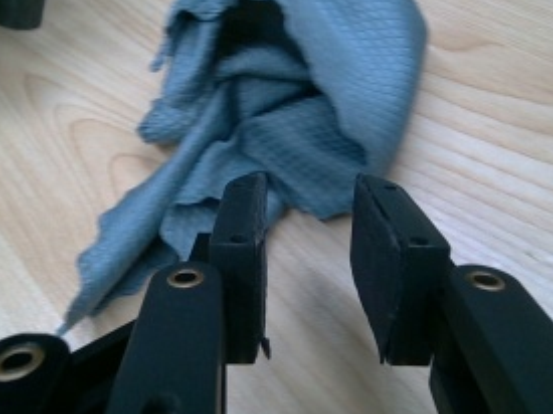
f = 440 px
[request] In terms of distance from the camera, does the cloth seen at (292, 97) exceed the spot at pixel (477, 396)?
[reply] yep
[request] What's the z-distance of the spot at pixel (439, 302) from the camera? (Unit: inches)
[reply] about 2.9 in
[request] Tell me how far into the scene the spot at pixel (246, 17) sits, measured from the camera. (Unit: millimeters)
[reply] about 144 mm
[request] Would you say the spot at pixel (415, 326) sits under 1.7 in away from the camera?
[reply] nope
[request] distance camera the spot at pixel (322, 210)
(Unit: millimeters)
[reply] about 134 mm
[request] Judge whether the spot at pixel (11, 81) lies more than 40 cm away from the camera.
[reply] nope
